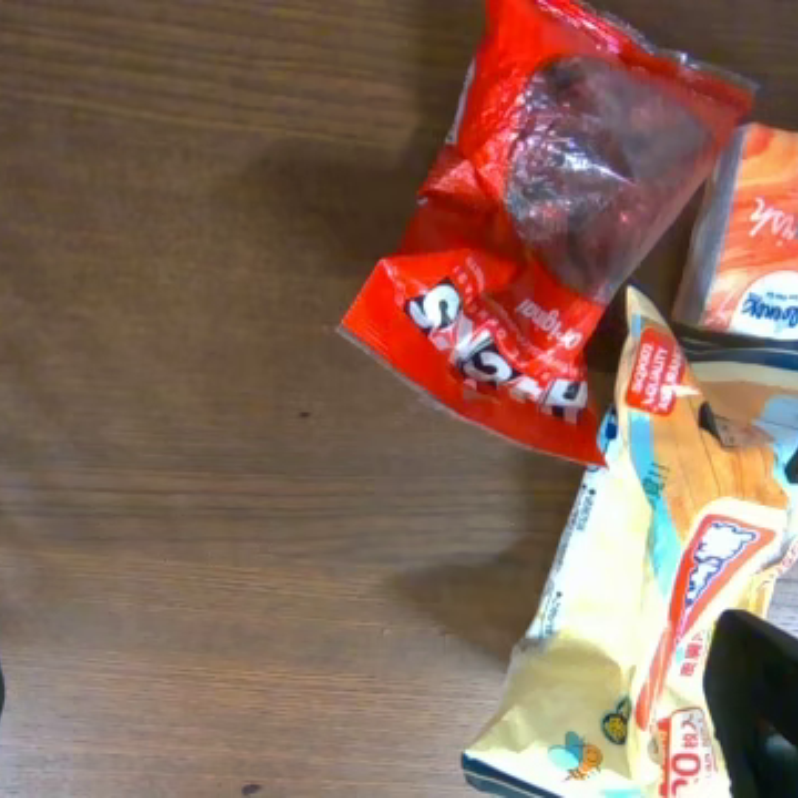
(1) Pushed sideways the short way to the frame's border, which border does the orange packet at [788, 185] hit, right or left?
Solution: right
(2) If the picture were mirrored horizontally, on which side of the orange packet at [788, 185] would the red snack packet at [595, 123] show up, right or left?
Solution: right
(3) If the red snack packet at [595, 123] slid a bit leftward in the camera's view, would the room between it and the gripper become larger or smaller?
Solution: smaller
